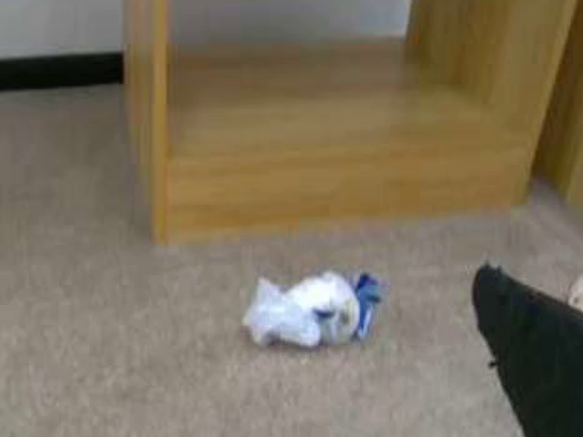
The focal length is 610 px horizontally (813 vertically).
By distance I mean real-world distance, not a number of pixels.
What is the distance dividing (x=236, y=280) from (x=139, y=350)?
163 millimetres

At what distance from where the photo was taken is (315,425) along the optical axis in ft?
2.001

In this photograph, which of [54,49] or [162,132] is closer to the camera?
[162,132]

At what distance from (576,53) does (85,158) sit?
2.480 ft

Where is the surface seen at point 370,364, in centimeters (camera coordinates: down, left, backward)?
(12.3, -8.4, -68.7)

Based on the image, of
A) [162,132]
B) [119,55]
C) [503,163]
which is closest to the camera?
[162,132]

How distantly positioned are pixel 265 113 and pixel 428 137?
0.789 feet

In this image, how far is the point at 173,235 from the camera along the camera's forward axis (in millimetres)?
821

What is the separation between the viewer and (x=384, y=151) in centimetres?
90.1

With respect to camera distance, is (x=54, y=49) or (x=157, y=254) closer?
(x=157, y=254)

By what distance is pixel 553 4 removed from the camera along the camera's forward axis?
91.0cm

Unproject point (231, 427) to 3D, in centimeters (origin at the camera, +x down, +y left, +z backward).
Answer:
(15.7, 6.1, -59.3)

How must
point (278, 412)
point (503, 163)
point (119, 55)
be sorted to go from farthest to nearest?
point (119, 55), point (503, 163), point (278, 412)

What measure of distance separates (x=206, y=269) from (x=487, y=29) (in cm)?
54.9

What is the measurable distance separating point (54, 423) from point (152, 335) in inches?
5.76

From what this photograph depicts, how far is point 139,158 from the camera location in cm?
90.7

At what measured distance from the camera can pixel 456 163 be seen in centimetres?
93.9

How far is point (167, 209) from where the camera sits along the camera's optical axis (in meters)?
0.807

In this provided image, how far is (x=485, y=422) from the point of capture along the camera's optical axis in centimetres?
64.9

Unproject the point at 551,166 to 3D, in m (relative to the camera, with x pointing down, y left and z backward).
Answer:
(-0.058, -0.400, -1.045)

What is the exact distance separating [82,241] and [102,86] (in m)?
0.467

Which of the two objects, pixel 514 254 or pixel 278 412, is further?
pixel 514 254

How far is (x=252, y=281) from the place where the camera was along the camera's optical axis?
77.1 cm
